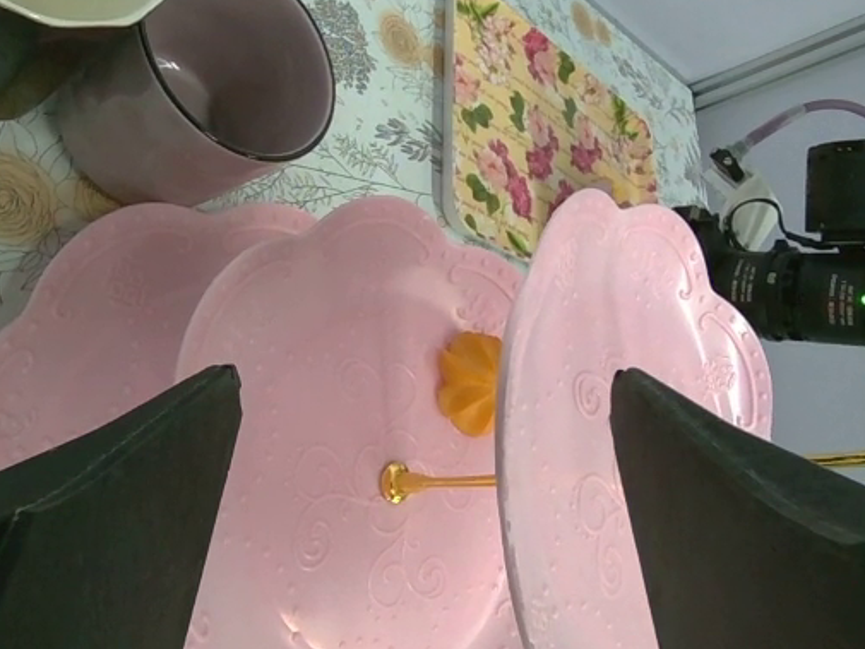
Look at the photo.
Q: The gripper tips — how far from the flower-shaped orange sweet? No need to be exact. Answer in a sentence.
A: From the fingertips, the distance to the flower-shaped orange sweet comes to 14 centimetres.
